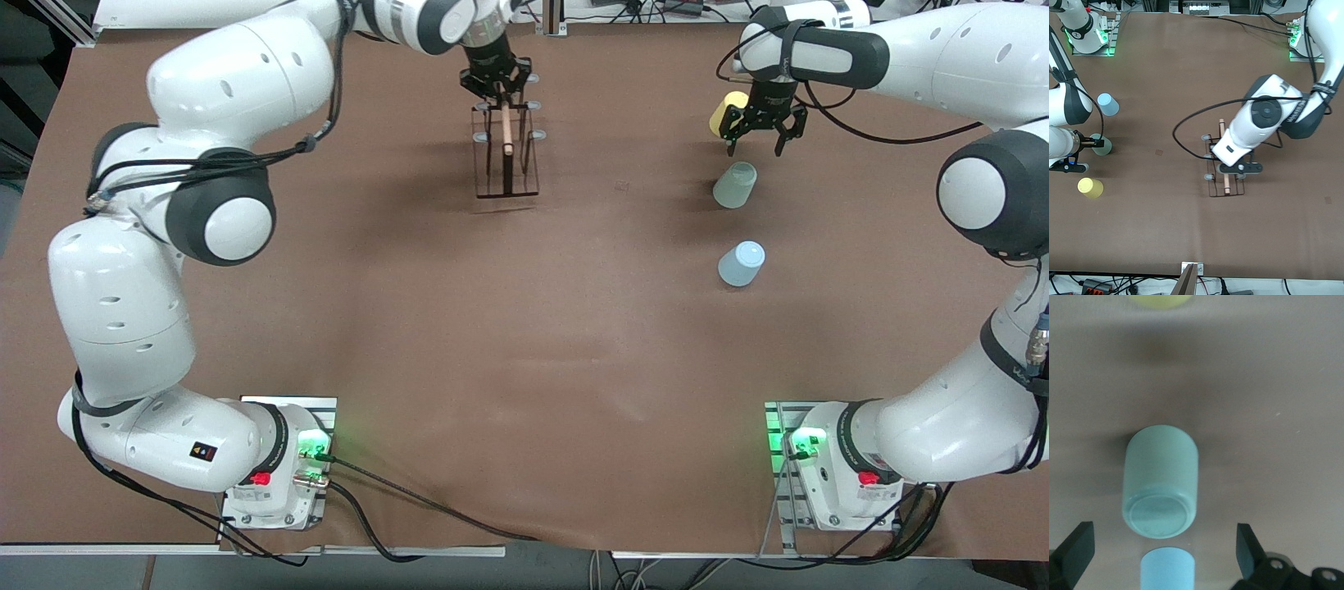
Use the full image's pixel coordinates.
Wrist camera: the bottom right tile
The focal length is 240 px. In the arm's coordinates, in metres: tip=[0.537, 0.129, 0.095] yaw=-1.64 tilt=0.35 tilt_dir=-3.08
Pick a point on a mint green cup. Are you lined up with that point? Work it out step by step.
Mint green cup: at (1160, 480)
Going straight down, the gripper lands at: (1167, 512)
Error right in the picture ≈ -0.005 m
Error up in the picture ≈ 0.022 m
Picture right, in the arm's axes = (cos(yaw), sin(yaw)) = (cos(-1.64), sin(-1.64)) = (-0.069, -0.998)
Picture up, in the arm's axes = (-sin(yaw), cos(yaw)) = (0.998, -0.069)
Move = error right × picture right + error up × picture up = -0.005 × (-0.069, -0.998) + 0.022 × (0.998, -0.069) = (0.022, 0.003) m
Target = tip + move = (0.537, 0.129) + (0.022, 0.003) = (0.559, 0.132) m
Distance to move = √(0.022² + 0.003²) = 0.022 m
Lined up (within 0.02 m)? 0.022 ≥ 0.02, so no
